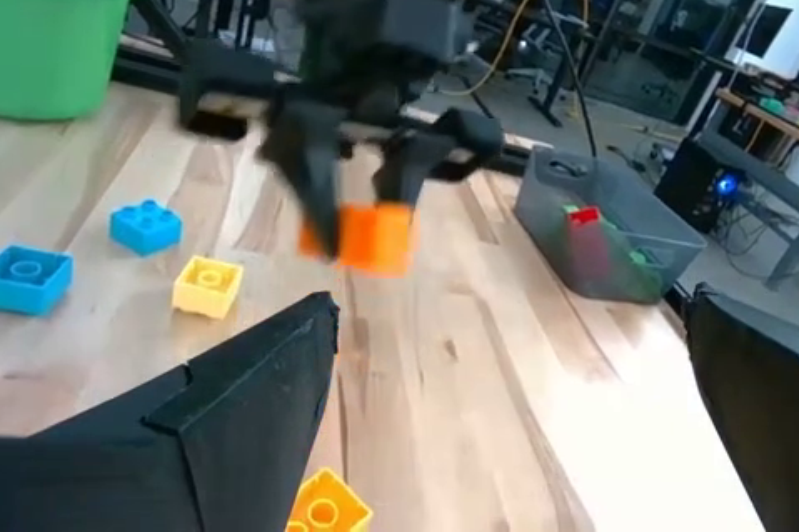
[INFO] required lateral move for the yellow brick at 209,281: Left
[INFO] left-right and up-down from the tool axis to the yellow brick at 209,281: Left: 17.7 centimetres / down: 9.8 centimetres
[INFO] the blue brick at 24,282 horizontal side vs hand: Left
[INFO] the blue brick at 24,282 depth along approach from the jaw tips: 16.6 centimetres
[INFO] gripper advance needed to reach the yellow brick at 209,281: 21.5 centimetres
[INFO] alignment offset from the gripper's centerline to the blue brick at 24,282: Left: 25.3 centimetres / down: 7.5 centimetres
